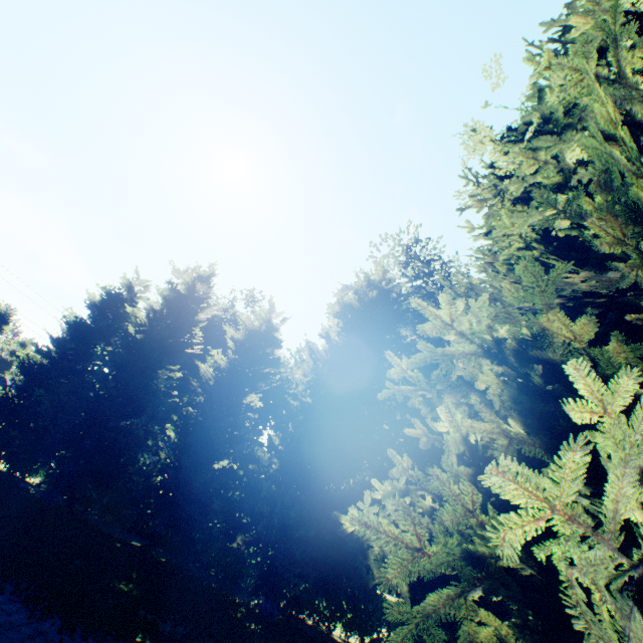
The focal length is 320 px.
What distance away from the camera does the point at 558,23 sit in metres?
8.86

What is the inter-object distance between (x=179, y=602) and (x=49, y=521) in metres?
6.01

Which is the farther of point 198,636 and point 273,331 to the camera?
point 273,331

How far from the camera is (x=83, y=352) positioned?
17.5m

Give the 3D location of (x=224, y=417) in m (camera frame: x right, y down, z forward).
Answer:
(-4.57, 4.52, 15.16)

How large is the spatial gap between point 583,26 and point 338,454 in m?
14.9

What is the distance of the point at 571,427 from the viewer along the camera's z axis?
4.27 metres

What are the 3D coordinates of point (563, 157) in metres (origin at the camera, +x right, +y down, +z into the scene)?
(5.16, -3.50, 6.86)

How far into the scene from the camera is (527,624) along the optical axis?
3229 millimetres

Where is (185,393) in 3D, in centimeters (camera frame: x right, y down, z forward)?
(-1437, 758, 3394)

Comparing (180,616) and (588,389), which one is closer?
(588,389)

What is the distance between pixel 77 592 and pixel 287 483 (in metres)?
7.48

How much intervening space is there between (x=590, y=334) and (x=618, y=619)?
313 cm

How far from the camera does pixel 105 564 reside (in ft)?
32.1

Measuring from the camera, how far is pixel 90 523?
13.4 m

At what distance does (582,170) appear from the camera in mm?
8047

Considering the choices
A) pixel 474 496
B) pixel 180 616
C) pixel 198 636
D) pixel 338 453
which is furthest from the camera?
pixel 338 453

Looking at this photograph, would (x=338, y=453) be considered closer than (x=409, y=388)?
No

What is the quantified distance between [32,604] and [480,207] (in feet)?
55.4

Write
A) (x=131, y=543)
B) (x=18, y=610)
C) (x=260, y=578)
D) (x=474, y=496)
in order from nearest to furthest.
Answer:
(x=474, y=496) → (x=18, y=610) → (x=260, y=578) → (x=131, y=543)

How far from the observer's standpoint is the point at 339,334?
602 inches

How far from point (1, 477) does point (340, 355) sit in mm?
16571

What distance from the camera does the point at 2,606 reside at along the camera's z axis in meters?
5.83
